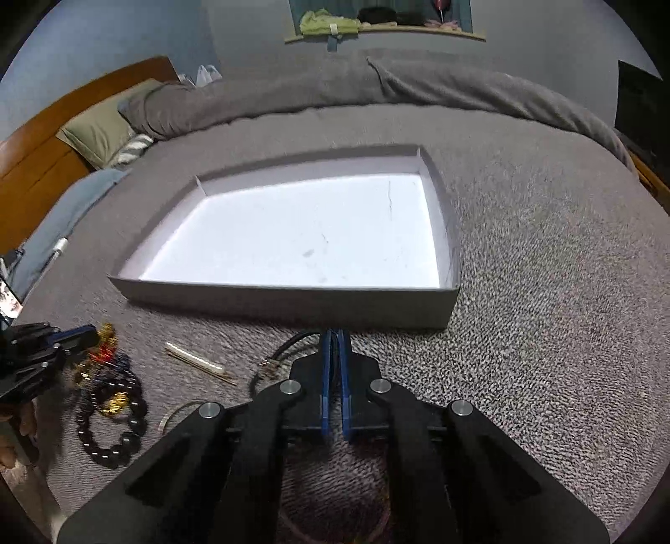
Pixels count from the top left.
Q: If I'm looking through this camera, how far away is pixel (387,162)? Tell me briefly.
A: The scene depth at pixel (387,162) is 25.0 centimetres.
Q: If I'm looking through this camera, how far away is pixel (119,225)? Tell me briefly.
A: The scene depth at pixel (119,225) is 34.6 centimetres.
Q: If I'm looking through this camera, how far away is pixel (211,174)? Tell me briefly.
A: The scene depth at pixel (211,174) is 29.5 centimetres.
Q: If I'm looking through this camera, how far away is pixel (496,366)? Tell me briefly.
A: The scene depth at pixel (496,366) is 11.0 centimetres.
